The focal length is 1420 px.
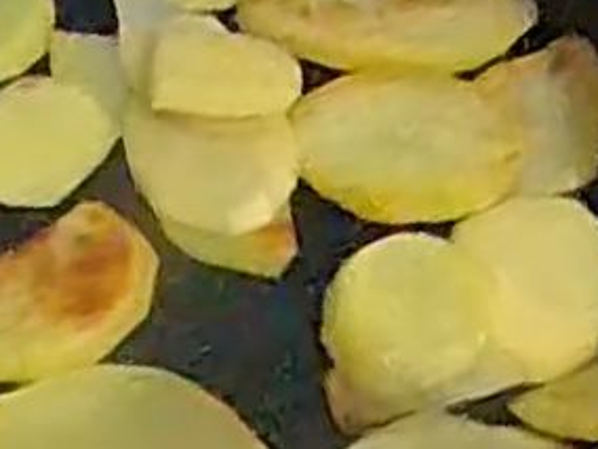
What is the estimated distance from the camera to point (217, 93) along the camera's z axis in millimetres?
353

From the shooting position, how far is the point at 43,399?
0.296m

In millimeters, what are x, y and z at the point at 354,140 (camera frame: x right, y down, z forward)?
(14, -21, 352)

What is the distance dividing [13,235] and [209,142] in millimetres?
52

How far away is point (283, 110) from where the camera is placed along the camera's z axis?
0.353 metres

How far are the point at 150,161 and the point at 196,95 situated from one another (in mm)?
23

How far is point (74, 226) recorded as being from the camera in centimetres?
32.6

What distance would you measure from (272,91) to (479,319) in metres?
0.080

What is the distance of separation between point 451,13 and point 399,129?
46 millimetres

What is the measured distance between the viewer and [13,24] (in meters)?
0.372

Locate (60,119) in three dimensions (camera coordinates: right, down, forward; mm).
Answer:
(-59, -26, 348)

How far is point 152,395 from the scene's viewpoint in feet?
0.987

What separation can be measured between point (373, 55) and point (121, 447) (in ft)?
0.441

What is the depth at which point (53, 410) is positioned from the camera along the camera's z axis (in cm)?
29.5

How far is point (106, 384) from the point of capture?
0.986ft

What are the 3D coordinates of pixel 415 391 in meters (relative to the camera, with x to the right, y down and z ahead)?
(0.025, 0.036, 0.310)

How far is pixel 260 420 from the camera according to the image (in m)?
0.302

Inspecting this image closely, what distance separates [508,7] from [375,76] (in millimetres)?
45
